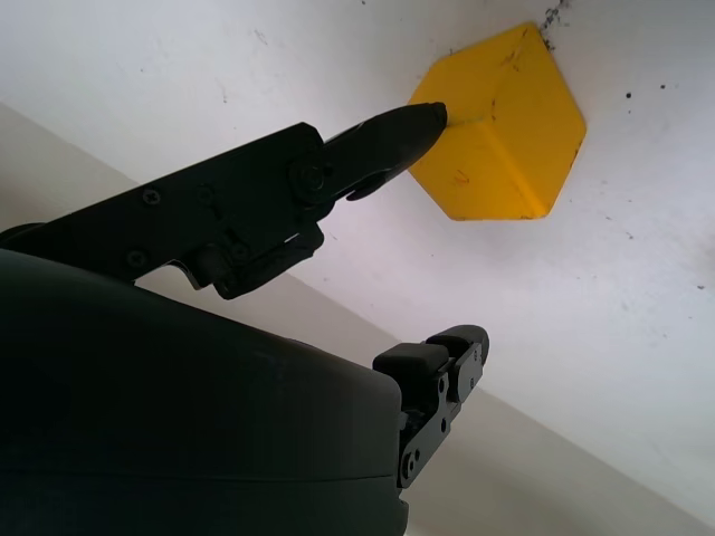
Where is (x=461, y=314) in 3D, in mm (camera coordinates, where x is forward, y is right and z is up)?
(445, 96, -46)

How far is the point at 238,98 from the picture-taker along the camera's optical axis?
0.293m

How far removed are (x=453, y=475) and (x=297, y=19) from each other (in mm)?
907

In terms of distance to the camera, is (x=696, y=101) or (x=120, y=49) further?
(x=120, y=49)

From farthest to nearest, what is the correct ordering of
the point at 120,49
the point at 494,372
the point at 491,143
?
the point at 494,372 > the point at 120,49 > the point at 491,143

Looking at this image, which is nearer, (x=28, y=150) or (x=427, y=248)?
(x=427, y=248)

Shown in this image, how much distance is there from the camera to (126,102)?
41.0 cm

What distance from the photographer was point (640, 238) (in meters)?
0.211

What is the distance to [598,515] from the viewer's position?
88.5 cm

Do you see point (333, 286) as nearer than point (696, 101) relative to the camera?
No

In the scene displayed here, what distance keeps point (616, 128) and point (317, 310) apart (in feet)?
1.905

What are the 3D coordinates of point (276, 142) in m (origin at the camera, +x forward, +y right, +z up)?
(0.088, -0.018, 0.026)

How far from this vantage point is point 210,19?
0.235m

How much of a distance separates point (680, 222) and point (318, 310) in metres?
0.566

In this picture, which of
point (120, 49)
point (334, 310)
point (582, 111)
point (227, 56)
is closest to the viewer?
point (582, 111)

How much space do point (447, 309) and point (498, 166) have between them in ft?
1.049

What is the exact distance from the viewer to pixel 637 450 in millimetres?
559

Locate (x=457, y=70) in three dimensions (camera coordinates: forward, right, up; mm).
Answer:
(159, 33, 72)

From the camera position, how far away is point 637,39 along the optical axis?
0.135 meters

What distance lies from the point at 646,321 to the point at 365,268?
0.880 ft

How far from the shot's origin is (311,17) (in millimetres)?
195

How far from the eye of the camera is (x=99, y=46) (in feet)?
1.106

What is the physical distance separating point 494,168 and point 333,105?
5.00 inches
